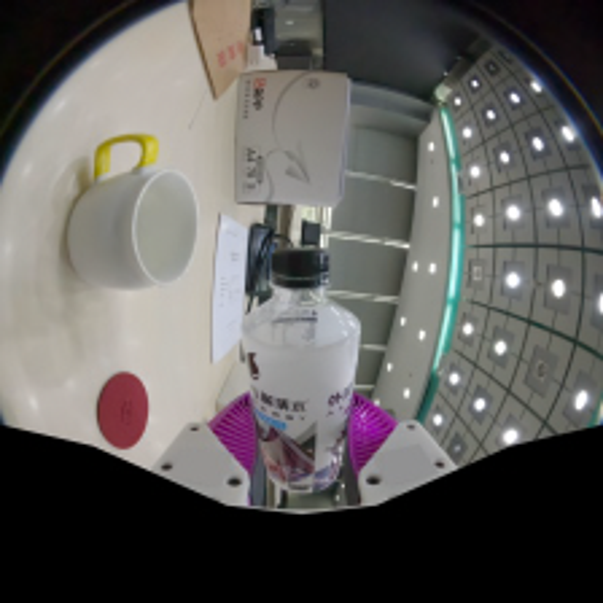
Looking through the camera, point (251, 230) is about 24.2in away.
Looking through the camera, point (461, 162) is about 97.1in away.
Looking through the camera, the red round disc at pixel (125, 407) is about 6.8in away.
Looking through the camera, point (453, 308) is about 119.5in away.
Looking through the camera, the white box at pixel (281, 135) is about 14.7in away.
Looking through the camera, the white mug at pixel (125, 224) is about 3.7in away.
